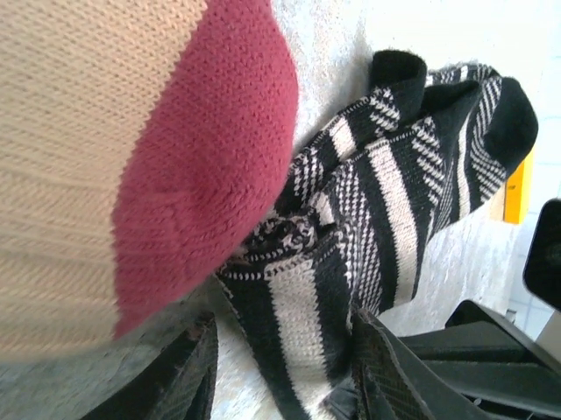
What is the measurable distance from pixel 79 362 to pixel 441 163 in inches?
5.27

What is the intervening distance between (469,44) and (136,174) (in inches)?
8.58

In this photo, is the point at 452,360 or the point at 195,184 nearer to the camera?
the point at 195,184

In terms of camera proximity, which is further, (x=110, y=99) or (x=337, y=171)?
(x=337, y=171)

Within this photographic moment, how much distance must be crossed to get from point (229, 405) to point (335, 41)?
0.410 feet

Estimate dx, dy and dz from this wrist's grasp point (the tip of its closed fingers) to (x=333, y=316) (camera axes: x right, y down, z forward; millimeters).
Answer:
(14, -4, 0)

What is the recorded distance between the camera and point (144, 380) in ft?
0.197

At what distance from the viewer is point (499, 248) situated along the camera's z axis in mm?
357

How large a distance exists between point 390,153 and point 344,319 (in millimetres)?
61

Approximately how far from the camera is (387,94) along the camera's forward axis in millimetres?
117

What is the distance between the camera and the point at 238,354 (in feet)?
0.355

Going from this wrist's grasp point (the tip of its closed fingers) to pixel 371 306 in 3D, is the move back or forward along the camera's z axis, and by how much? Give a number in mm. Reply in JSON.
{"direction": "forward", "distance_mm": 45}

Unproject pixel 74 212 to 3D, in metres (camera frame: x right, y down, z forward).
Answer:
(-0.033, 0.000, 0.055)

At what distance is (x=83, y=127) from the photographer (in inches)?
2.27

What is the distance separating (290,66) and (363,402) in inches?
3.21

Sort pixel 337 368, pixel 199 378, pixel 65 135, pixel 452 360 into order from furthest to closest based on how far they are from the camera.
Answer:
pixel 452 360 → pixel 337 368 → pixel 199 378 → pixel 65 135

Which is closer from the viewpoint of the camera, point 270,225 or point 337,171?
point 270,225

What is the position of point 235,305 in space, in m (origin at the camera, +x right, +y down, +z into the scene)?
(-0.011, 0.024, 0.089)

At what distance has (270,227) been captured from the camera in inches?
3.52

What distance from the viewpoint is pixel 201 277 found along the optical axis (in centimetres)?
6.3

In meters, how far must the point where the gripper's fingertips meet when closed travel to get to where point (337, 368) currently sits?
0.023

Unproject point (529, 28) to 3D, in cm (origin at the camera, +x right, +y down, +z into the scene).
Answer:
(21.7, -15.9, 29.4)

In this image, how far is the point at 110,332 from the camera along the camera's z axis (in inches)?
2.42

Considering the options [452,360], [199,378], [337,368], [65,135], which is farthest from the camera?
[452,360]

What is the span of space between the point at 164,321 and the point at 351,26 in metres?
0.113

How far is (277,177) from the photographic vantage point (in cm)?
7.0

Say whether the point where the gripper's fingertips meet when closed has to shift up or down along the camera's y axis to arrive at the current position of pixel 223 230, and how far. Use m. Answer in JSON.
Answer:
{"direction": "up", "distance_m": 0.029}
